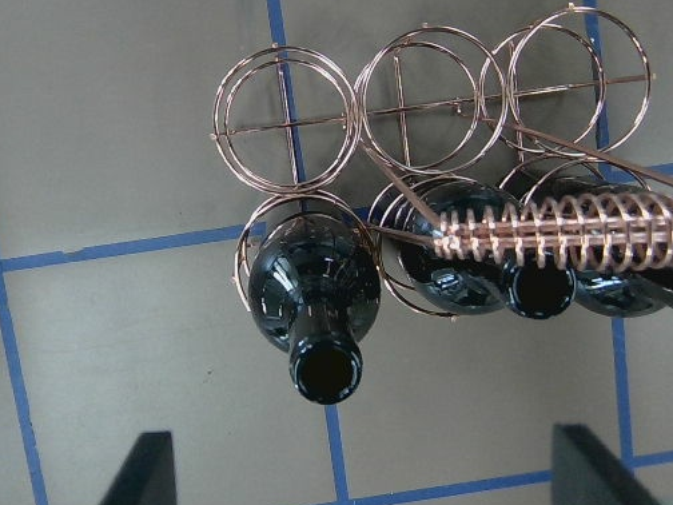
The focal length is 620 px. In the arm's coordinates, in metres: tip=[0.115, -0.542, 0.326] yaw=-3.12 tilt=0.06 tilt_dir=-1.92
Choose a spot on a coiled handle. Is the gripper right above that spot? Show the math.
Coiled handle: at (589, 231)
Going straight down, the gripper lands at: (340, 353)
Error right in the picture ≈ 0.063 m
Error up in the picture ≈ 0.050 m
Picture right, in the arm's axes = (cos(yaw), sin(yaw)) = (cos(-3.12), sin(-3.12)) = (-1.000, -0.022)
Picture up, in the arm's axes = (-sin(yaw), cos(yaw)) = (0.022, -1.000)
Move = error right × picture right + error up × picture up = 0.063 × (-1.000, -0.022) + 0.050 × (0.022, -1.000) = (-0.062, -0.051) m
Goal = tip + move = (0.115, -0.542) + (-0.062, -0.051) = (0.053, -0.593) m
Length of the move = √((-0.062)² + (-0.051)²) = 0.080 m
Lined up (within 0.02 m)? 0.080 ≥ 0.02, so no
